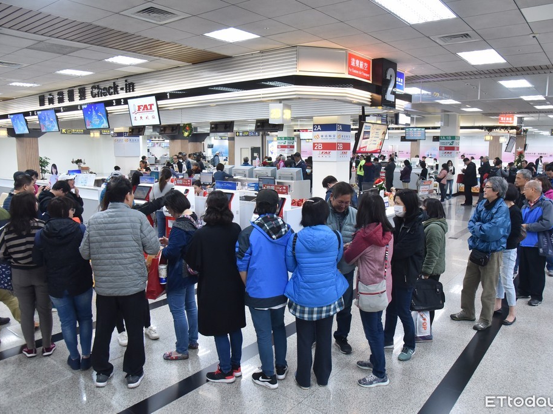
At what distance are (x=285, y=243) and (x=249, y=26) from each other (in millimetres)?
4248

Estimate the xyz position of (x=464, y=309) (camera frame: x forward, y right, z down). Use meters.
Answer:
(4.17, 2.01, 1.09)

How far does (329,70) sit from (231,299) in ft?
18.2

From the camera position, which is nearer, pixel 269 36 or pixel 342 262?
pixel 342 262

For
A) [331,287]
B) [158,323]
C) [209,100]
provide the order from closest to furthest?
1. [331,287]
2. [158,323]
3. [209,100]

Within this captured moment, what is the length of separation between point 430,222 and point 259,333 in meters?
1.77

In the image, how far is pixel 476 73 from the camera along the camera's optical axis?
28.9ft

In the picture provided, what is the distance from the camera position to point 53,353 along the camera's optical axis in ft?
11.8

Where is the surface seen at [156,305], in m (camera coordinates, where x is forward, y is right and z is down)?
(4.68, -1.41, 1.16)

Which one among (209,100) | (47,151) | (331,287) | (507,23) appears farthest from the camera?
(47,151)

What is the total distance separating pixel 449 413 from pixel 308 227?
1.64 meters

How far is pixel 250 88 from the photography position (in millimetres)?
7791

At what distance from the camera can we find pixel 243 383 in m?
3.08

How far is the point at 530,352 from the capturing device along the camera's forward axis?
11.6 ft

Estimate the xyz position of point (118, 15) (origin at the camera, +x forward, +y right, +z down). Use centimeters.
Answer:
(540, -213, -260)

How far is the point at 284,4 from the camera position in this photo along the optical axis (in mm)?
4870

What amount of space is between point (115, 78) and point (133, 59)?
271cm

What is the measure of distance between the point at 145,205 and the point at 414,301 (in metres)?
3.00

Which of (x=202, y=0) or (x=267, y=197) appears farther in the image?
(x=202, y=0)

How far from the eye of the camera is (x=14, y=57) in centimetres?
793

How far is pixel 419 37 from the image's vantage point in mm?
6189

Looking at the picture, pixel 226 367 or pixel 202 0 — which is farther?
pixel 202 0

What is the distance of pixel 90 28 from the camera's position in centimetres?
603
